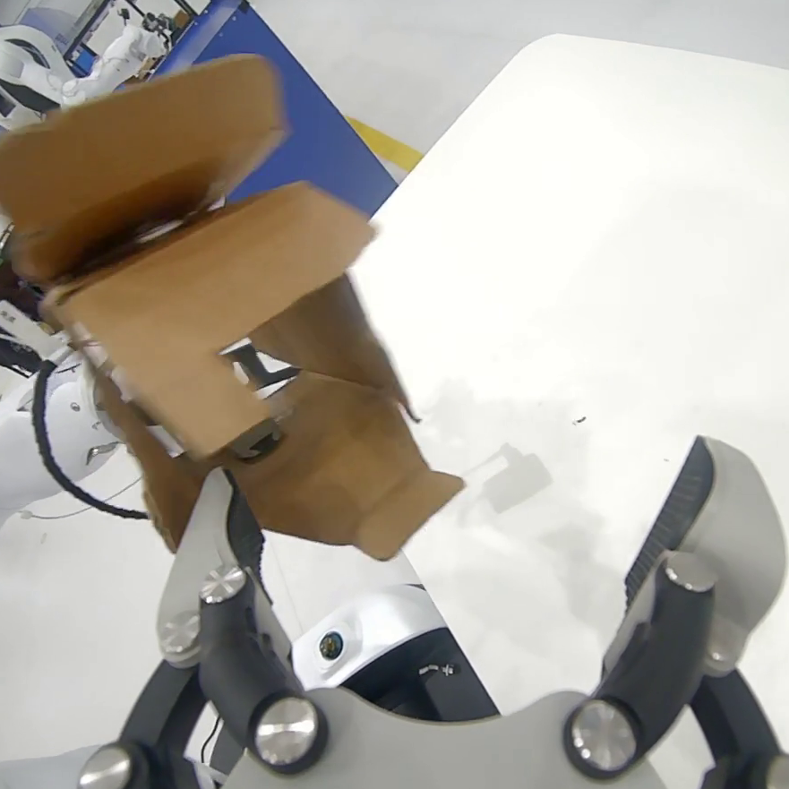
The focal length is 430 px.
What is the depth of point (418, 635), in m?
0.730
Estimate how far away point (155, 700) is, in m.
0.074
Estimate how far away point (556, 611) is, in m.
0.339
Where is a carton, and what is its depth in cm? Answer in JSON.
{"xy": [107, 191], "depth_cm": 9.3}
